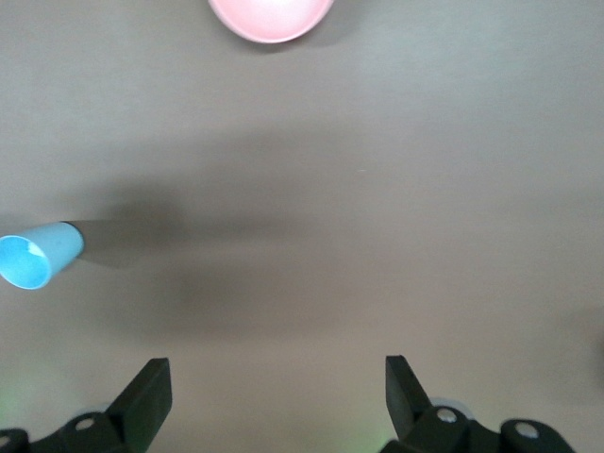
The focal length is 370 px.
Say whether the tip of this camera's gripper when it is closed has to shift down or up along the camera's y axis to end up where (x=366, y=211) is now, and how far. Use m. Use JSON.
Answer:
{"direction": "up", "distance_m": 0.077}

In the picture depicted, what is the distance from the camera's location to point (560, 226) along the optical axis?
383 mm

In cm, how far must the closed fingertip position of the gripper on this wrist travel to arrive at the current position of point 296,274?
26.8

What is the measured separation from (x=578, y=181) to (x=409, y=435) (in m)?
0.38

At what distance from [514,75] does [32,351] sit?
69.8 centimetres

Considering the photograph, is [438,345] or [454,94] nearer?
[454,94]

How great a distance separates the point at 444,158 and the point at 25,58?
45.8 cm

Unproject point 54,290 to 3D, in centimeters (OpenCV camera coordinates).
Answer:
(-33.4, 8.3, 48.3)

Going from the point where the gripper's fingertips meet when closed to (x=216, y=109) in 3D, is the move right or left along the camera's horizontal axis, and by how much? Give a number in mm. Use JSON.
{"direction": "left", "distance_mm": 81}

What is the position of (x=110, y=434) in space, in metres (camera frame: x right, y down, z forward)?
(-0.052, 0.056, 0.098)

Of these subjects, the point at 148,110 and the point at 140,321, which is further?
the point at 140,321

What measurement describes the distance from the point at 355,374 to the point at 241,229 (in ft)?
0.76

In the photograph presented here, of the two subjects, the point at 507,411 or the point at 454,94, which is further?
the point at 507,411

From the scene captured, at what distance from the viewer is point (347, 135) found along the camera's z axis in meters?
0.38

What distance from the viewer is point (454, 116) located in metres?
0.36

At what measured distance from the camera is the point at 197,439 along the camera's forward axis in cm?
51.8

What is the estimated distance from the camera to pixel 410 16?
0.34 meters

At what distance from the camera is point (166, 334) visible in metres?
0.48

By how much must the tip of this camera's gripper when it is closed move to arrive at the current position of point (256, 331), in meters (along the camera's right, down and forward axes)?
(-0.050, 0.071, 0.295)

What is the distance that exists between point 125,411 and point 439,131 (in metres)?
0.35

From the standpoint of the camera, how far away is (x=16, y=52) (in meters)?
0.39

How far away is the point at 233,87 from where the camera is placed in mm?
374

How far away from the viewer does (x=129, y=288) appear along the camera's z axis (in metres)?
0.47

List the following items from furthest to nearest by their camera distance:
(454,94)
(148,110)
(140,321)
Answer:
(140,321)
(148,110)
(454,94)

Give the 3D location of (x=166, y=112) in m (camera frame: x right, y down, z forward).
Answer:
(-0.148, -0.124, 0.390)

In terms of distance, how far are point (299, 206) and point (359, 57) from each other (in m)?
0.16

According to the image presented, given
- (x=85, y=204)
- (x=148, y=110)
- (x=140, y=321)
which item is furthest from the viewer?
(x=140, y=321)
